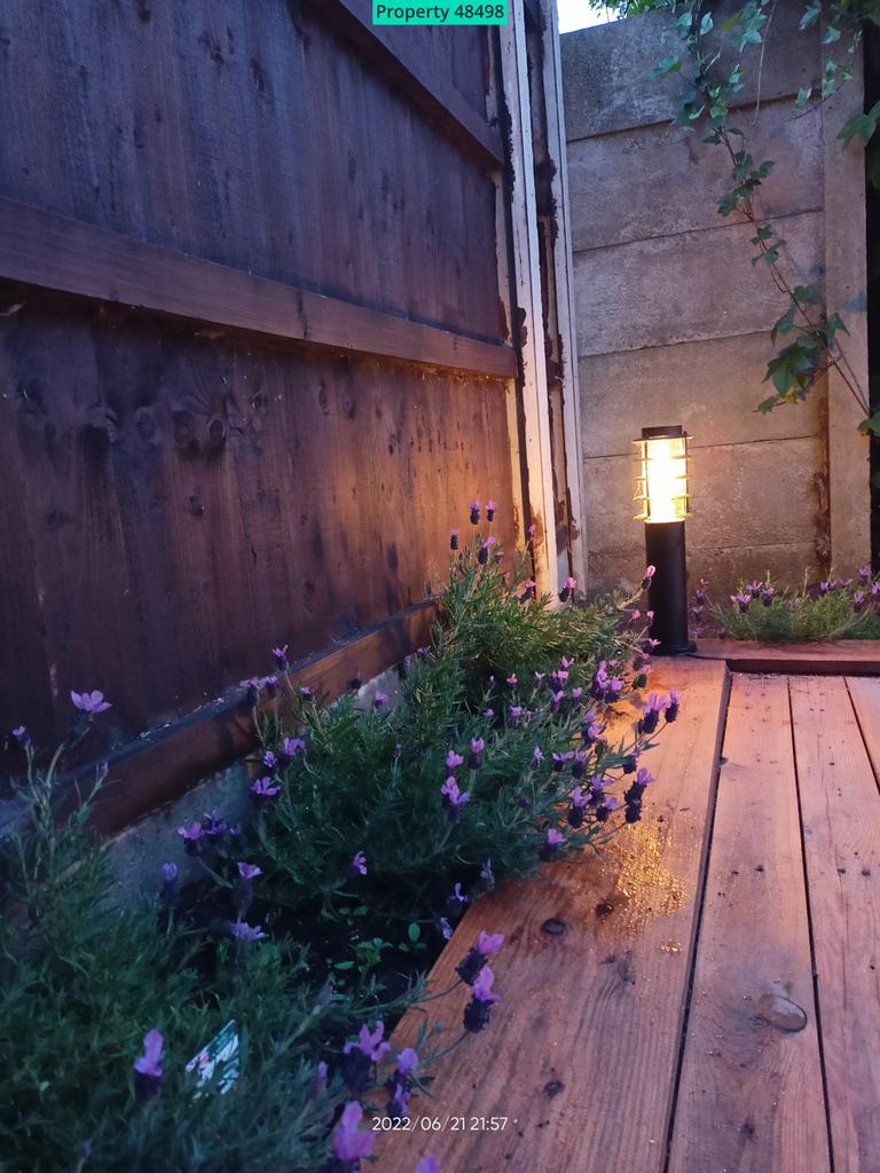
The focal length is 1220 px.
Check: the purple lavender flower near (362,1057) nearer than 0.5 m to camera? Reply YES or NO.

NO.

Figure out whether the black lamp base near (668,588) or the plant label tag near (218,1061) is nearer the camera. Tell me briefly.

Should be the plant label tag.

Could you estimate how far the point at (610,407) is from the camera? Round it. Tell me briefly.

Looks like 3.2 m.

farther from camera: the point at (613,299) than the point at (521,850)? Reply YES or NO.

YES.

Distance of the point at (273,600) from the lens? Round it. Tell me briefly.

Around 1.6 m.

